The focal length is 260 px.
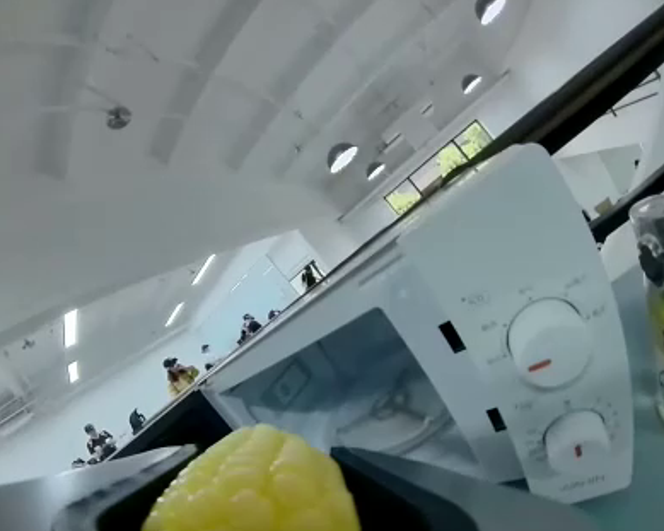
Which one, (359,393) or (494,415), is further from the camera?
(359,393)

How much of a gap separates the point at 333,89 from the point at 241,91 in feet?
5.12

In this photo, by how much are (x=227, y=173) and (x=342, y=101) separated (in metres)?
2.23

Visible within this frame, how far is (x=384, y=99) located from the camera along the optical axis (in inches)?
181.78

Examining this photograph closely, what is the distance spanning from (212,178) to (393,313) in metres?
3.84

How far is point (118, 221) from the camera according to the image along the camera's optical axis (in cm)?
195.0

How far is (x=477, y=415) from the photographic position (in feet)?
0.52

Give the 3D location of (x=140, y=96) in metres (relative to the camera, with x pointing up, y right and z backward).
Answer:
(1.845, -1.793, -2.019)

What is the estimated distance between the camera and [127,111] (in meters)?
1.41

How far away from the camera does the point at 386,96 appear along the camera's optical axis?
14.968ft

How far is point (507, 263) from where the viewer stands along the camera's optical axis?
4.43 inches

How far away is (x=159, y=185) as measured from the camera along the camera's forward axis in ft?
8.48

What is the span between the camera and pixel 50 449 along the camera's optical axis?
204.3 cm

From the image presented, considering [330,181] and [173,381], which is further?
[330,181]

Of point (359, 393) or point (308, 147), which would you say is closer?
point (359, 393)

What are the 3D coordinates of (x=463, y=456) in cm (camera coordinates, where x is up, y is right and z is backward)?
(-15.8, 12.5, -18.5)

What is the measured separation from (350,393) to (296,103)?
418.7 centimetres
